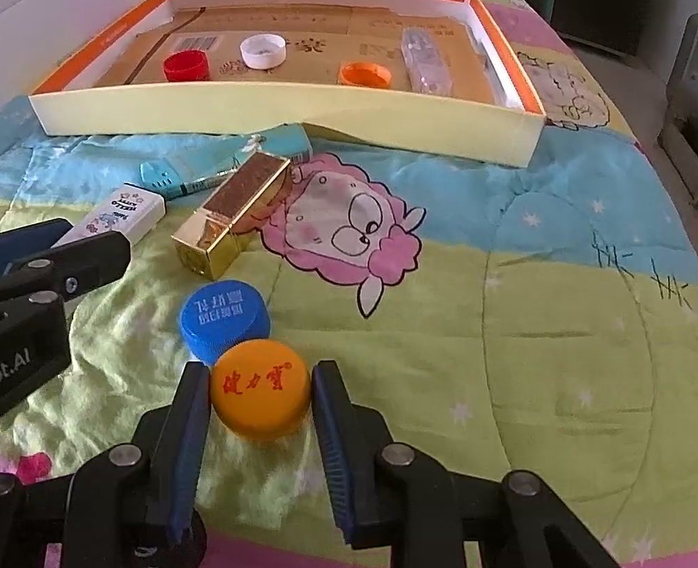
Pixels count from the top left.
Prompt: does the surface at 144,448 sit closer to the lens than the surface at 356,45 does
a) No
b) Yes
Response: b

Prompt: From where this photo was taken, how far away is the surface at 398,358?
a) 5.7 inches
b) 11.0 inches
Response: a

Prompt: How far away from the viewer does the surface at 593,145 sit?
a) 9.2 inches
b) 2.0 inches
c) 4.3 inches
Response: a

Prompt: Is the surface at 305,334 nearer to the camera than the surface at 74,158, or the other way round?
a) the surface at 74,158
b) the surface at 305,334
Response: b

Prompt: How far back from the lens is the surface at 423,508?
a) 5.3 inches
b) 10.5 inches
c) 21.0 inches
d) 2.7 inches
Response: d

